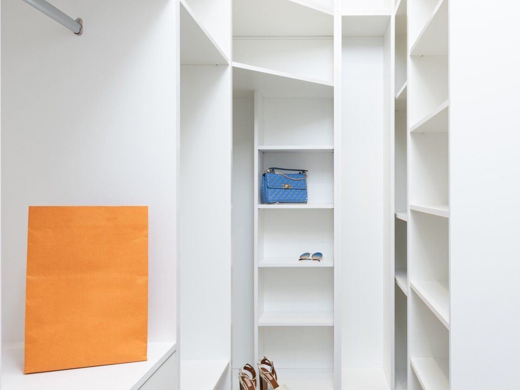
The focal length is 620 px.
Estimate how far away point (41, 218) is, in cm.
152.1
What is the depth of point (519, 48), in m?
1.868
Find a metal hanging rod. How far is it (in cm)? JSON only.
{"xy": [40, 3], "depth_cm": 146.7}
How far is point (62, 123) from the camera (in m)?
1.704
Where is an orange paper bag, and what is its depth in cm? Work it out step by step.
Pixel: (86, 287)
Endpoints: (77, 367), (95, 208)
Size in the image = sqrt((95 - 77)**2 + (367 - 208)**2) = 160 px
Actual size ~ 40.1 cm
Distance = focal length * actual size / size in the image = 620 * 40.1 / 160 = 155.4 cm
